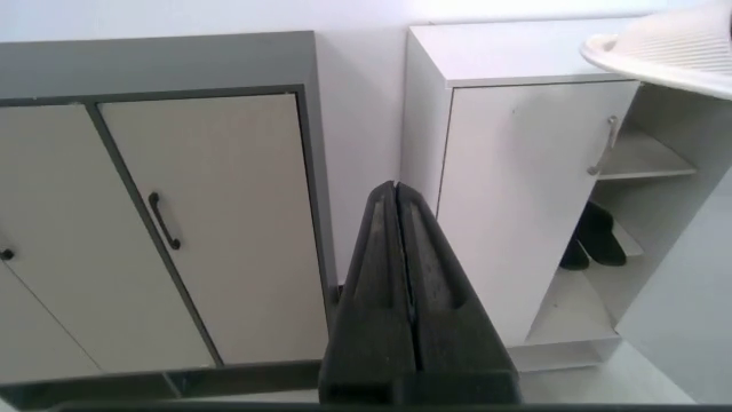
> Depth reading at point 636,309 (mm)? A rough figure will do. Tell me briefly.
770 millimetres.
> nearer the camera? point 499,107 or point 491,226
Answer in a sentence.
Point 499,107 is the nearer one.
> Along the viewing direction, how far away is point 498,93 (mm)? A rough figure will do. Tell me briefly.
Approximately 451 millimetres.
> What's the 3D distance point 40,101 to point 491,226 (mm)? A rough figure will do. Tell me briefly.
About 616 millimetres, straight-line.
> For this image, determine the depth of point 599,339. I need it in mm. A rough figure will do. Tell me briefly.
823 millimetres, roughly.
